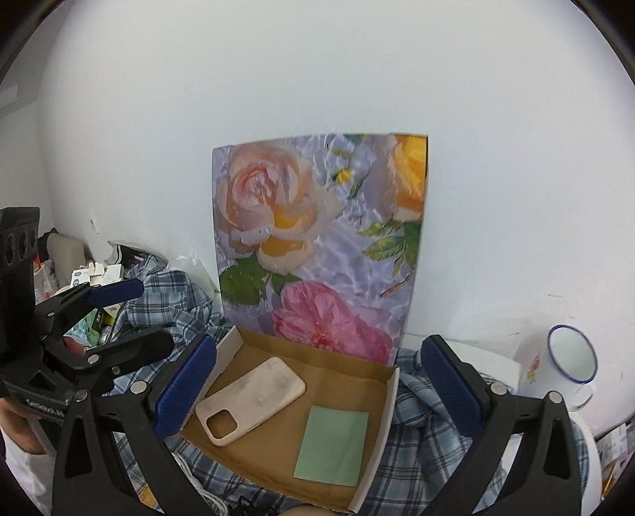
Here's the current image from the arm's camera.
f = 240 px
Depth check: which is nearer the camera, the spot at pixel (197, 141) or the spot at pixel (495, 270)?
The spot at pixel (495, 270).

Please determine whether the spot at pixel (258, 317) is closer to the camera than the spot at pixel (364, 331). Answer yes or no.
No.

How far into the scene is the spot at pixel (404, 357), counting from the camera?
Approx. 30.4 cm.

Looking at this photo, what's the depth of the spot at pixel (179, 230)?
Approx. 44.3 cm.

